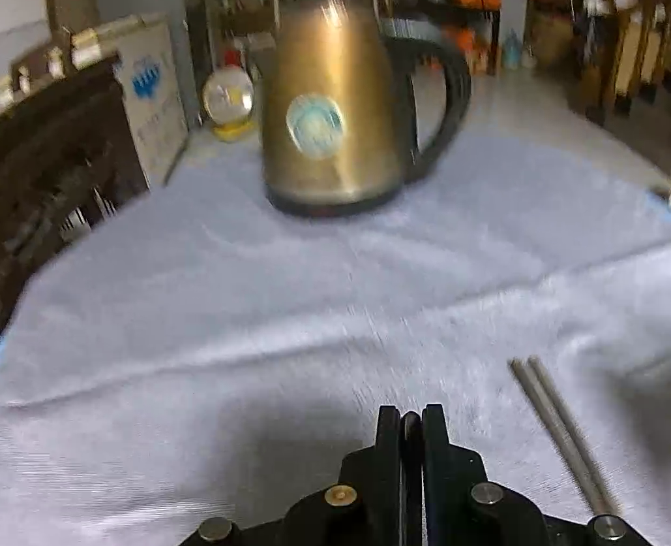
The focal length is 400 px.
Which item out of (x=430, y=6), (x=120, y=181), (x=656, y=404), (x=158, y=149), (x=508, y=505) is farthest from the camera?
(x=430, y=6)

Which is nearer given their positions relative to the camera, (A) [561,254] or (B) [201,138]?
(A) [561,254]

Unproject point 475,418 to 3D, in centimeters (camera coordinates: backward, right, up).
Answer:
(-22.2, 8.4, -8.8)

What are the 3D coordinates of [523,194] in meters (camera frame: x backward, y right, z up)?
(-0.421, 0.213, 0.096)

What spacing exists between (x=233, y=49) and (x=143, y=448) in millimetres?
4077

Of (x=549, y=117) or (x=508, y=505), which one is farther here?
(x=549, y=117)

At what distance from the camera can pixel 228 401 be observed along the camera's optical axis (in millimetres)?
250

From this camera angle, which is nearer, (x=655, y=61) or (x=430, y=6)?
(x=655, y=61)

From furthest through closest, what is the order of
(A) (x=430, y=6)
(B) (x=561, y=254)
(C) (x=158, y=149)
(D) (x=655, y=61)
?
(A) (x=430, y=6) → (D) (x=655, y=61) → (C) (x=158, y=149) → (B) (x=561, y=254)

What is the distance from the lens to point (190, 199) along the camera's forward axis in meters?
0.47

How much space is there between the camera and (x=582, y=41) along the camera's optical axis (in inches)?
85.91

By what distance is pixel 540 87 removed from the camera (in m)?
3.16

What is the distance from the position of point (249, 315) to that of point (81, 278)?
226 mm

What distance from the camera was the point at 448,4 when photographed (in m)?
3.01

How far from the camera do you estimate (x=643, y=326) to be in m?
0.25

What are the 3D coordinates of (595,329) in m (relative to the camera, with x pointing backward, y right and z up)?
(-0.260, 0.199, -0.041)

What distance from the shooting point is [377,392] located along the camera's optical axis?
245 millimetres

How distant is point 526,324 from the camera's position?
27.3cm

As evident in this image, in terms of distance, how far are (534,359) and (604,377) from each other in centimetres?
5.6

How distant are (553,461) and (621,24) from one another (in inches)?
124.27

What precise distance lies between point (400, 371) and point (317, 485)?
3.68 inches

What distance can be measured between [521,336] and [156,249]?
14.22 inches

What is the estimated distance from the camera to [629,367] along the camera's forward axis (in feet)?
0.75
